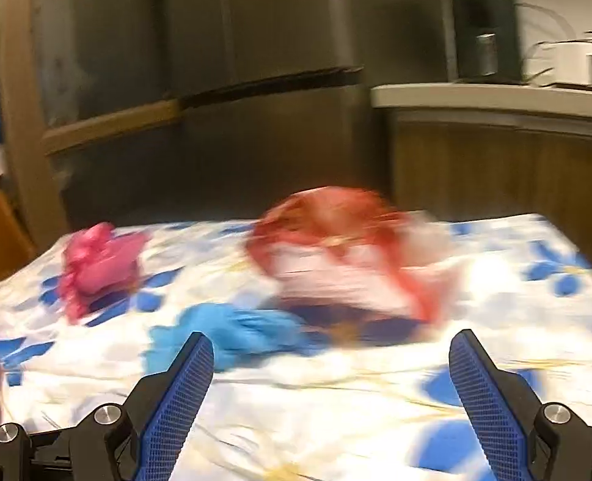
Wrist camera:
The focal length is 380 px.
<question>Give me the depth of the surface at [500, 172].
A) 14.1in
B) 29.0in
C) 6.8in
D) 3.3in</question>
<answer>B) 29.0in</answer>
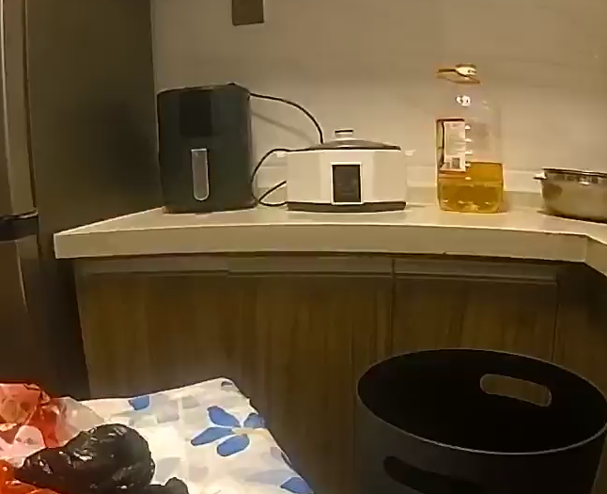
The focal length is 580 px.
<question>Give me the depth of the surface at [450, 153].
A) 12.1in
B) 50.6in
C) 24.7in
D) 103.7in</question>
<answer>B) 50.6in</answer>
